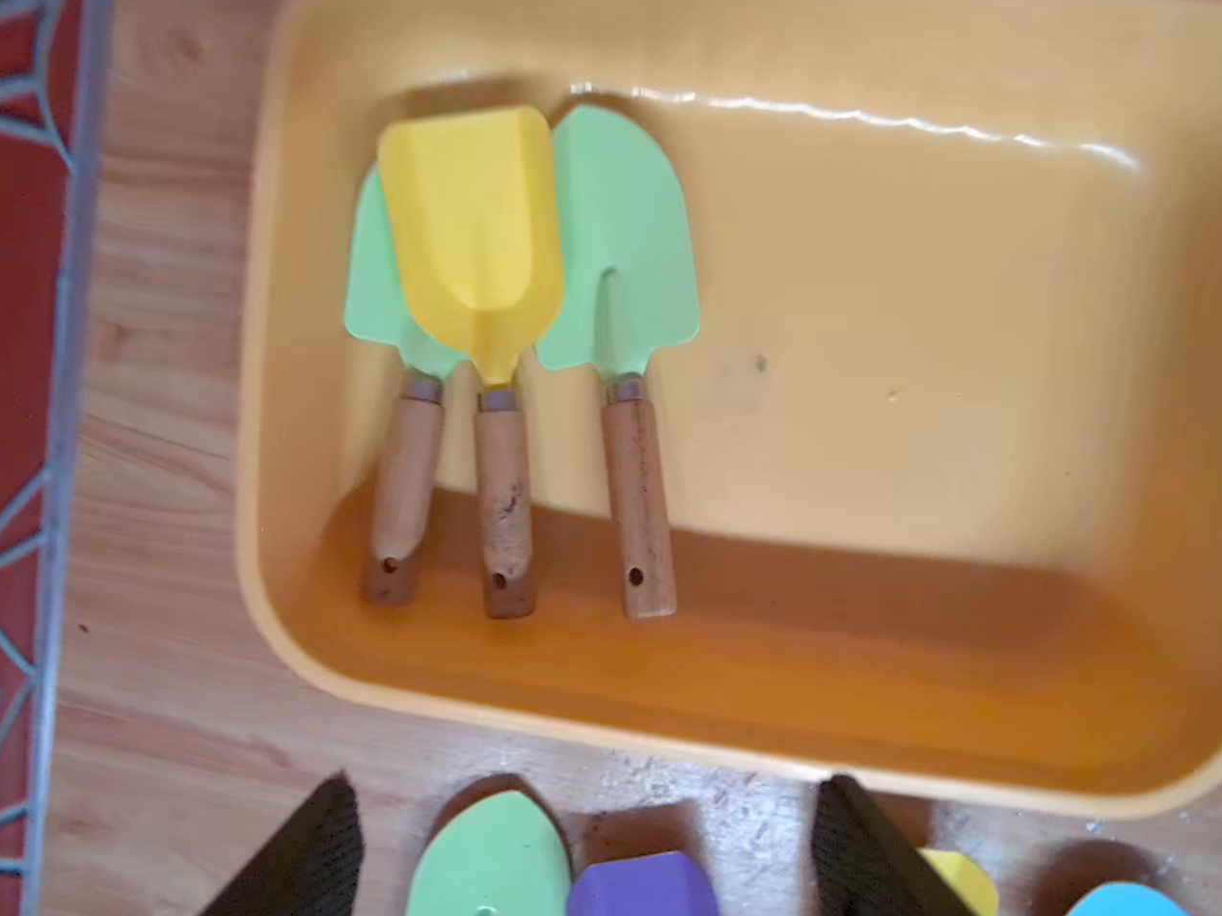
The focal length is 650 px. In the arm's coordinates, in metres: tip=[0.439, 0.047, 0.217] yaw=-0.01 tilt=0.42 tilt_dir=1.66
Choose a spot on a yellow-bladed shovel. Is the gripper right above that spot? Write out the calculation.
Yellow-bladed shovel: pixel (474, 225)
Spot straight below the gripper: (600, 544)
Offset right in the picture ≈ -0.047 m
Offset up in the picture ≈ 0.122 m
Picture right, in the arm's axes = (cos(yaw), sin(yaw)) = (cos(-0.01), sin(-0.01)) = (1.000, -0.010)
Picture up, in the arm's axes = (-sin(yaw), cos(yaw)) = (0.010, 1.000)
Move = offset right * picture right + offset up * picture up = -0.047 * (1.000, -0.010) + 0.122 * (0.010, 1.000) = (-0.046, 0.122) m
Goal = tip + move = (0.439, 0.047) + (-0.046, 0.122) = (0.393, 0.169) m
Length of the move = sqrt((-0.046)^2 + 0.122^2) = 0.130 m
Lined up (within 0.02 m)? 0.130 >= 0.02, so no
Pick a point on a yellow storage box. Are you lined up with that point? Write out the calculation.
Yellow storage box: pixel (947, 365)
Spot straight below the gripper: (600, 544)
Offset right in the picture ≈ 0.144 m
Offset up in the picture ≈ 0.071 m
Picture right, in the arm's axes = (cos(yaw), sin(yaw)) = (cos(-0.01), sin(-0.01)) = (1.000, -0.010)
Picture up, in the arm's axes = (-sin(yaw), cos(yaw)) = (0.010, 1.000)
Move = offset right * picture right + offset up * picture up = 0.144 * (1.000, -0.010) + 0.071 * (0.010, 1.000) = (0.145, 0.070) m
Goal = tip + move = (0.439, 0.047) + (0.145, 0.070) = (0.584, 0.117) m
Length of the move = sqrt(0.145^2 + 0.070^2) = 0.161 m
Lined up (within 0.02 m)? 0.161 >= 0.02, so no
